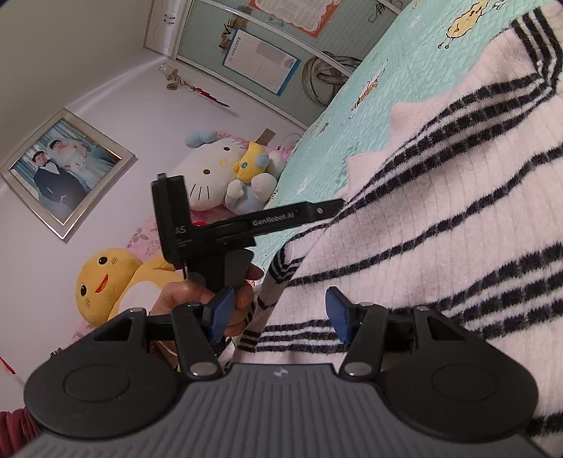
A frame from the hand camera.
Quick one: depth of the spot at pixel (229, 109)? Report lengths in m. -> 2.08
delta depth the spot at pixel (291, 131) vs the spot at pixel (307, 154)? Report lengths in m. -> 1.44
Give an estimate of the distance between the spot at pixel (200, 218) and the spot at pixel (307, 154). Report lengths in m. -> 0.75
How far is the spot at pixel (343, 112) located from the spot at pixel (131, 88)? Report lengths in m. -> 2.07
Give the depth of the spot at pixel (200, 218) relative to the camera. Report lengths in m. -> 1.35
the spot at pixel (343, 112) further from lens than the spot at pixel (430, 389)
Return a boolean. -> True
